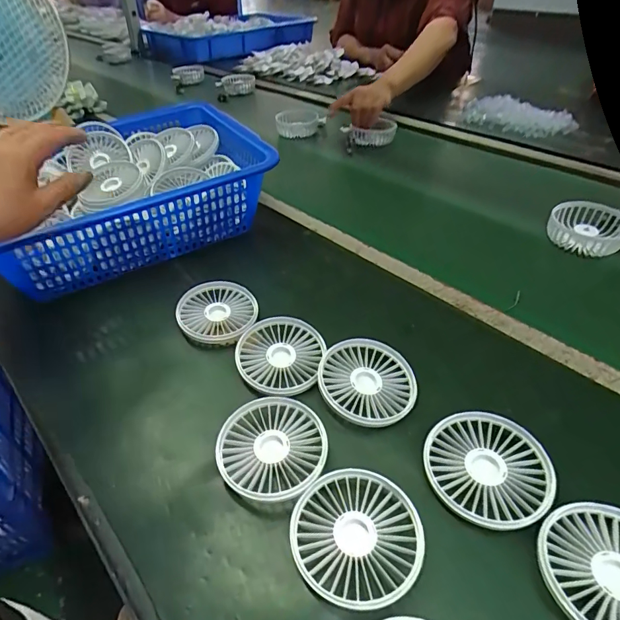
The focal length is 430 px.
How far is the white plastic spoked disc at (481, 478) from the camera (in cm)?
32.4
